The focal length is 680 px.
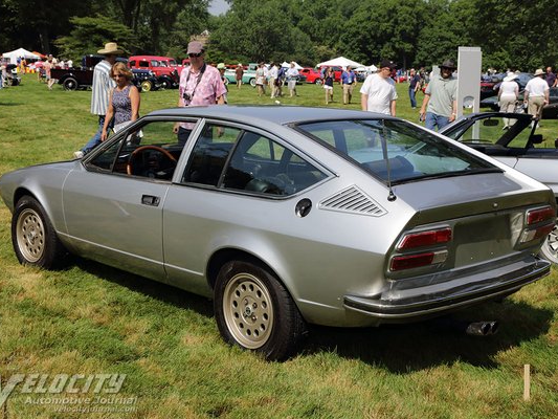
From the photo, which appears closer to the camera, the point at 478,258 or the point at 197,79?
the point at 478,258

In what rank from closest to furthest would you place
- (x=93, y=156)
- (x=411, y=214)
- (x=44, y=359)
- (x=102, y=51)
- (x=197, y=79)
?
(x=411, y=214) → (x=44, y=359) → (x=93, y=156) → (x=197, y=79) → (x=102, y=51)

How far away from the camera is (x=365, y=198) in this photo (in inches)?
143

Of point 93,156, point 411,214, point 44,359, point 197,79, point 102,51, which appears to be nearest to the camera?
point 411,214

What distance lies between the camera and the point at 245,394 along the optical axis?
370 cm

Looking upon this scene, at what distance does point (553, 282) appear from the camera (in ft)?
18.8

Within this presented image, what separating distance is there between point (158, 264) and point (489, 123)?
3696 mm

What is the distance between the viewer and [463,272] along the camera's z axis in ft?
12.4

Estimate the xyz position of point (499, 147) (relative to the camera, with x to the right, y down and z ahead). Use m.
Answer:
(2.09, -0.59, 6.45)

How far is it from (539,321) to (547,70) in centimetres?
2933

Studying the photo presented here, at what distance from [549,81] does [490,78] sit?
768 inches

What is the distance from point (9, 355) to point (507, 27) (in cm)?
4081

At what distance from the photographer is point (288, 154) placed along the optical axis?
4.18 metres

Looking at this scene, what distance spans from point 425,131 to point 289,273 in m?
1.77

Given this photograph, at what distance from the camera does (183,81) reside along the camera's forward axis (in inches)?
326

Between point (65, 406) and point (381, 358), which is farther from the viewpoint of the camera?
point (381, 358)

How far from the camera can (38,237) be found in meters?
5.84

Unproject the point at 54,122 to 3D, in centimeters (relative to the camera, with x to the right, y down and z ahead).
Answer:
(-613, -239, 1872)

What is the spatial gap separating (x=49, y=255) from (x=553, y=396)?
157 inches

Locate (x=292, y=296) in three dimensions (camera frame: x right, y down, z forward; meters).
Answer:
(0.08, 0.49, 3.84)

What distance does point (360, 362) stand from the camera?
162 inches

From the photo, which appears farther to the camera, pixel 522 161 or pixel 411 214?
pixel 522 161

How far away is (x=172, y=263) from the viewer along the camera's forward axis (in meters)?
4.54
